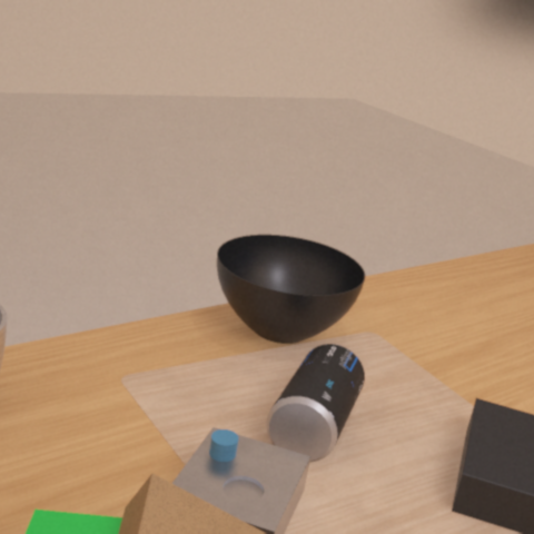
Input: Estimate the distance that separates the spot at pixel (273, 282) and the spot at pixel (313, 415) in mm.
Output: 324 mm
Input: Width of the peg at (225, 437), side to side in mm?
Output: 22 mm
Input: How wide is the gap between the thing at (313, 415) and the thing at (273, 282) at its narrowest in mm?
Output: 54 mm
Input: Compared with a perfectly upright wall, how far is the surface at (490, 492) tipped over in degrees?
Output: 0°
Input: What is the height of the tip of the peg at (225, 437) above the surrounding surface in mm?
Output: 16 mm
